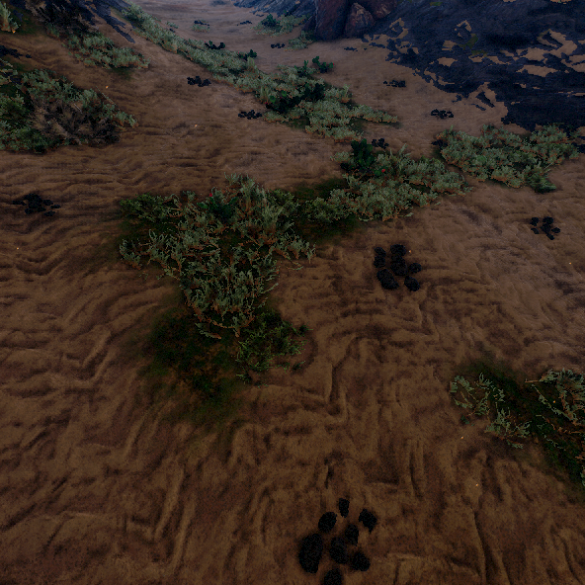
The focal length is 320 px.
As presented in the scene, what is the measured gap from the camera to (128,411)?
2.41m

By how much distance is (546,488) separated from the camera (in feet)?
7.65

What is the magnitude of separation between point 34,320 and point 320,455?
8.78 ft

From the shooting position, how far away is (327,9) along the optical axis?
13.9 m

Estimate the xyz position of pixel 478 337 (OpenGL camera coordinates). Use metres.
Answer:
(1.97, -0.47, -3.31)

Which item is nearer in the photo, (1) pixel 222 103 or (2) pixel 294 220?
(2) pixel 294 220

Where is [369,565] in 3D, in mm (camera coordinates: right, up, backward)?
(458, -1625, -1909)

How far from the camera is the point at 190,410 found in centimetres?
244

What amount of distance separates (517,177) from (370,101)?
5.38 metres

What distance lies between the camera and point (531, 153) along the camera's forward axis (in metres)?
7.07

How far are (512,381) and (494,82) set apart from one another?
1079 cm

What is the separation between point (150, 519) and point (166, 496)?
0.43 feet

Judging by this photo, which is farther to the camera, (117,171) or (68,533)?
(117,171)

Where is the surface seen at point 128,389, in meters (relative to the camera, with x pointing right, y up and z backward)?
(-1.27, -0.75, -2.51)

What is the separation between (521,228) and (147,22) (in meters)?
12.8

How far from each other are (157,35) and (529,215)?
37.0ft

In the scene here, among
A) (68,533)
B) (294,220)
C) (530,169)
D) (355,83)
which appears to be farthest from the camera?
(355,83)

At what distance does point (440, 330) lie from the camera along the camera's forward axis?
3337mm

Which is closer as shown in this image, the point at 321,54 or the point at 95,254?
the point at 95,254

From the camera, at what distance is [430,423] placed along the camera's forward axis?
2592 mm

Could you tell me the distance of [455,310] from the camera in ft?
11.8

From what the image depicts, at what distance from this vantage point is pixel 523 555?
80.6 inches

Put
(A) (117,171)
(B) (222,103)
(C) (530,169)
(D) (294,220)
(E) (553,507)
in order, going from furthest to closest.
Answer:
1. (B) (222,103)
2. (C) (530,169)
3. (A) (117,171)
4. (D) (294,220)
5. (E) (553,507)
